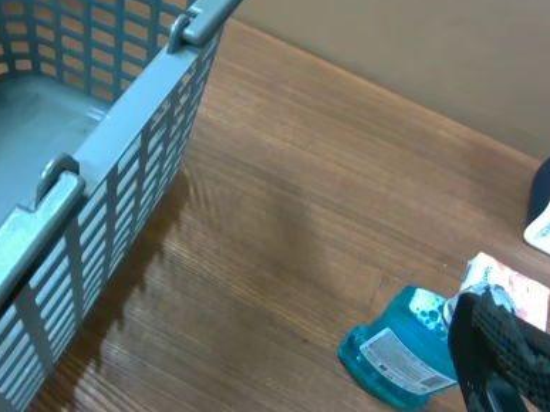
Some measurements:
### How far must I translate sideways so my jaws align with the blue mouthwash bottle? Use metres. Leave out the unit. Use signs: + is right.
0.131

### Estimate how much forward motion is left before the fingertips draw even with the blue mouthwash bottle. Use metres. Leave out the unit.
0.173

